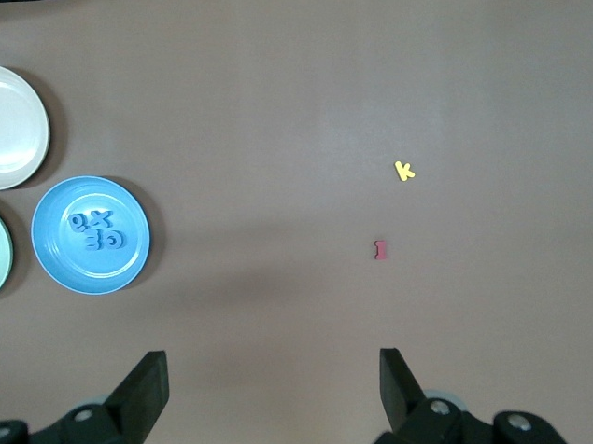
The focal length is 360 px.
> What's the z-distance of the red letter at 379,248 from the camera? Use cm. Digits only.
60
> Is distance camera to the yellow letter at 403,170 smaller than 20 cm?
No.
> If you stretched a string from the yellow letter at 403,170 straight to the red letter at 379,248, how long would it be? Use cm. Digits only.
13
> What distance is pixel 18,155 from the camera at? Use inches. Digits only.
24
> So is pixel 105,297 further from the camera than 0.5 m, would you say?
Yes.
